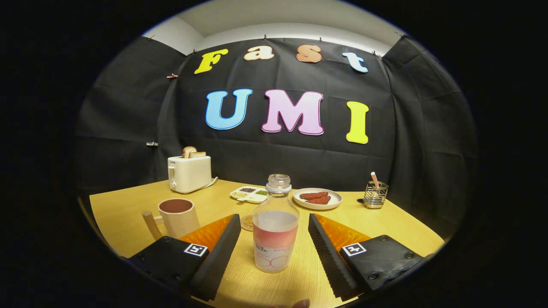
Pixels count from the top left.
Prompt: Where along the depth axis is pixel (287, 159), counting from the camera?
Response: 0.752 m.

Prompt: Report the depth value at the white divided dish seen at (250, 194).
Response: 0.527 m.

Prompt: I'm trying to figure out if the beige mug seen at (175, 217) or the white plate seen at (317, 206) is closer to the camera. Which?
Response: The beige mug.

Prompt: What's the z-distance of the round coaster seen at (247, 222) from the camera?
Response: 0.309 m.

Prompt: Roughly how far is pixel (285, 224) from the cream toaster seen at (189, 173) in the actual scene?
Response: 0.496 m.

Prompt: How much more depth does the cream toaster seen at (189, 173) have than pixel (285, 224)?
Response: 0.338 m.

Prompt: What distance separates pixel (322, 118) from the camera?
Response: 0.726 m.

